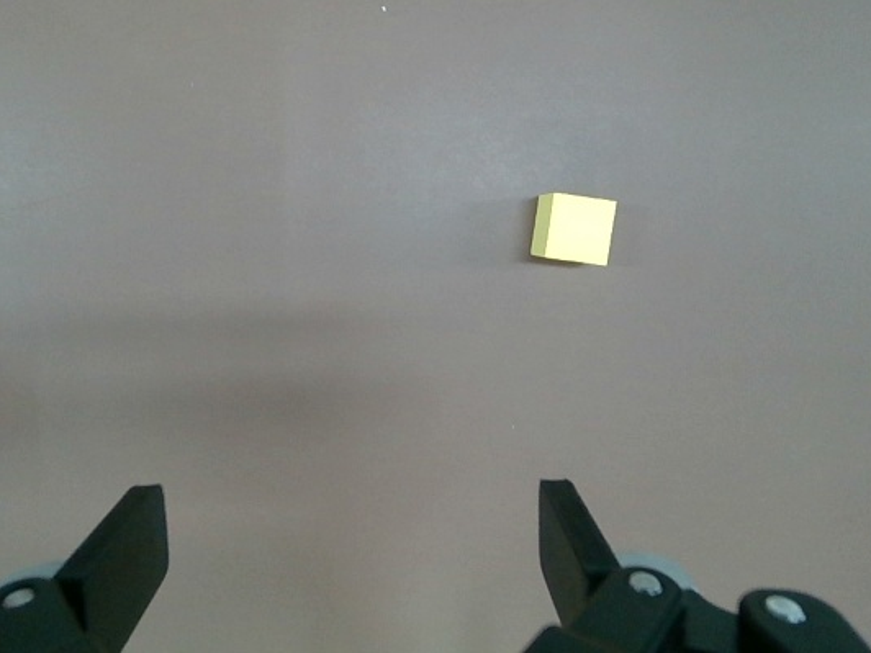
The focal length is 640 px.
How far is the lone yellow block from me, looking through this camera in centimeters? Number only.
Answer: 59.2
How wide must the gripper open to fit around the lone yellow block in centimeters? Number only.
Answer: 7.3
